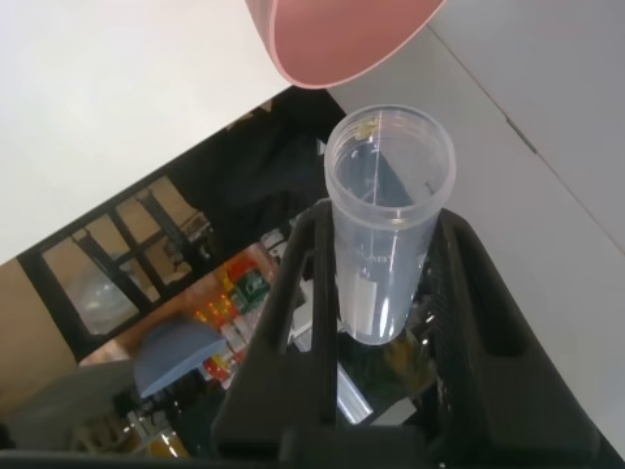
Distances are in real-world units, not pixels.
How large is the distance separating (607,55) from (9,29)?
349mm

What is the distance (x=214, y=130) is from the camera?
1.248 feet

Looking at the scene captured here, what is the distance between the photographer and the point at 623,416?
19.55 inches

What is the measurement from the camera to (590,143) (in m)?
0.330

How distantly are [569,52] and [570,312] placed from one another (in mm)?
326

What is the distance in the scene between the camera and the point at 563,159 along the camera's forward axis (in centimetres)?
36.6

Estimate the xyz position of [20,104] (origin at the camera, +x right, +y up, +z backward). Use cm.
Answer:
(-15.8, 7.0, -24.2)

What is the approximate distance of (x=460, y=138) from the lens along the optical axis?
19.31 inches

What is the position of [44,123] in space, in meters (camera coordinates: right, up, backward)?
(-0.157, 0.066, -0.262)

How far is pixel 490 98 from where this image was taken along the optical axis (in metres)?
0.404

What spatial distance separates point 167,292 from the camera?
0.886 m

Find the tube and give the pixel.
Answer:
(380, 223)

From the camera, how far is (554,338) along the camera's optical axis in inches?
21.86

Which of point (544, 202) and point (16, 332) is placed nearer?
point (544, 202)

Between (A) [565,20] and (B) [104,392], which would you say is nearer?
(A) [565,20]

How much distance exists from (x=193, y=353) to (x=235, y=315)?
5.92 inches

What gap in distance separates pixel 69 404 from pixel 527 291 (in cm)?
240.1

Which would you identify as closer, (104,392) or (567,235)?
(567,235)
